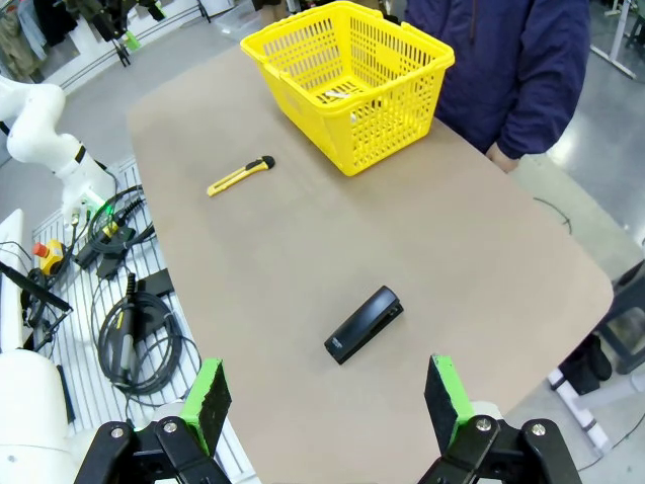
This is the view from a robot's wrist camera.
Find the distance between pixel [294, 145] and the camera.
0.73 meters

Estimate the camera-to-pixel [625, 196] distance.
1.50 meters

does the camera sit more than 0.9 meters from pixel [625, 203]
yes

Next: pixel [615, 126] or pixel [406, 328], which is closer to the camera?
pixel [406, 328]

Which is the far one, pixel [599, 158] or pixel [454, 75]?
pixel [599, 158]

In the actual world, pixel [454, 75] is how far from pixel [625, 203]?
1.55 meters

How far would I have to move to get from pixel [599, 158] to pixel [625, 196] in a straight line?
0.28 meters

